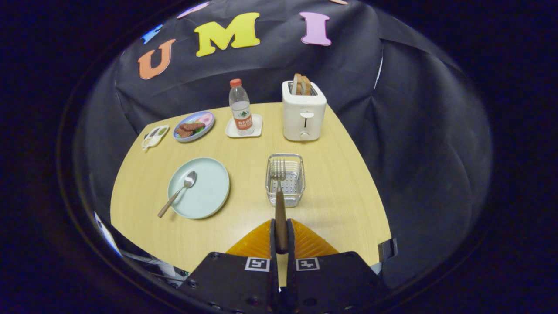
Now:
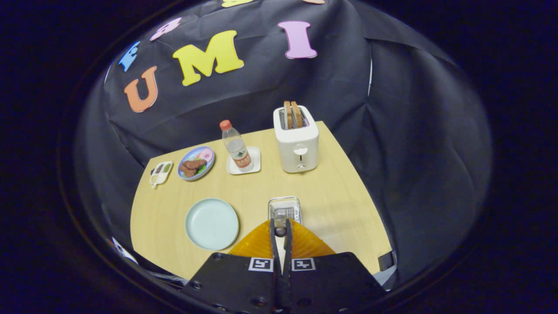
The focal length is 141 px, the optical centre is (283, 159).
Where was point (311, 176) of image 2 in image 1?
[312, 147]
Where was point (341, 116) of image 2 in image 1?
[345, 104]
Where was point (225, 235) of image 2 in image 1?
[213, 199]
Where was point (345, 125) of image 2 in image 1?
[348, 114]
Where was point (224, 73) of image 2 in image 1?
[238, 48]
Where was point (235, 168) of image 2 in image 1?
[234, 131]
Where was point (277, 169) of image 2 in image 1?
[278, 136]
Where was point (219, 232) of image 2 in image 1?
[205, 195]
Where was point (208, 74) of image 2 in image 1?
[223, 47]
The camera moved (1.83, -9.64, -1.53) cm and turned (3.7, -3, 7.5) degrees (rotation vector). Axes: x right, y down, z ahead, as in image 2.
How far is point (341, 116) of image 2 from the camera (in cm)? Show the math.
Match in image 1: (345, 104)
Lens distortion: too large to triangulate
Depth by eye ≈ 79.2 cm
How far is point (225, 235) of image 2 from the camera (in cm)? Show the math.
Match in image 1: (213, 199)
Lens distortion: too large to triangulate
Depth by eye ≈ 33.2 cm
